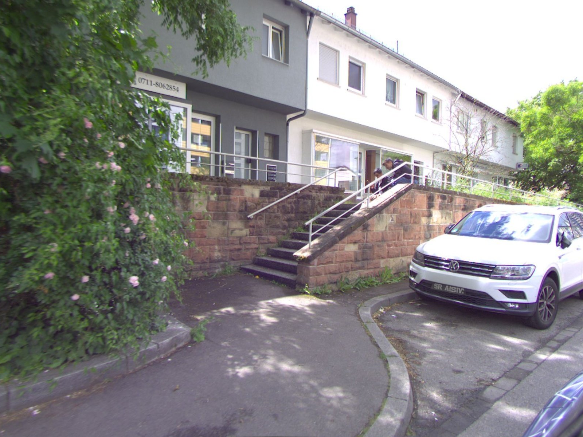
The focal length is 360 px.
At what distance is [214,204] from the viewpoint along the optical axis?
6.74 meters

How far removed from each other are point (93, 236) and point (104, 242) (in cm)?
33

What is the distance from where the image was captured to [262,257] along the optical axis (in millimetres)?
7244

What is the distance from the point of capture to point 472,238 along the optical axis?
5.65 metres

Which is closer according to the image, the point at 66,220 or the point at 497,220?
the point at 66,220

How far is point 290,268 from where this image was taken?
6.58m

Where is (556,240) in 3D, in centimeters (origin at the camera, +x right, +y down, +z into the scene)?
(379, 30, 534)

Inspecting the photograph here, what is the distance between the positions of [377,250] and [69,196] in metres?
5.37

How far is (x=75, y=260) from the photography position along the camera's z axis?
254cm

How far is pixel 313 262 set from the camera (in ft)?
18.6

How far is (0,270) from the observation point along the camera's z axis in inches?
94.5

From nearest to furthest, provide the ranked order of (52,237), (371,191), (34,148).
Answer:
(34,148) < (52,237) < (371,191)

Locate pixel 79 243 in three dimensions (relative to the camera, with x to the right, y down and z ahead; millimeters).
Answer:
(-1521, 173, 2537)

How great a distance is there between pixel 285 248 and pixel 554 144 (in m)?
23.0

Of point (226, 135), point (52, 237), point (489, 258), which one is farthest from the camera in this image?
point (226, 135)

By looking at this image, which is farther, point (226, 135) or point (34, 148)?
point (226, 135)

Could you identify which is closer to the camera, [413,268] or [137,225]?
[137,225]

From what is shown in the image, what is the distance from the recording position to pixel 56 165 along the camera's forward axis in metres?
2.47

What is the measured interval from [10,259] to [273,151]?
10.7m

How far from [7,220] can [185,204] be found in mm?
4041

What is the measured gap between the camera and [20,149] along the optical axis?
83.3 inches

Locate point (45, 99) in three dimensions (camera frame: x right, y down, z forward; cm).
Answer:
(-169, -79, 240)

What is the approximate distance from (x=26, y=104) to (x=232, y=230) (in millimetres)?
4700
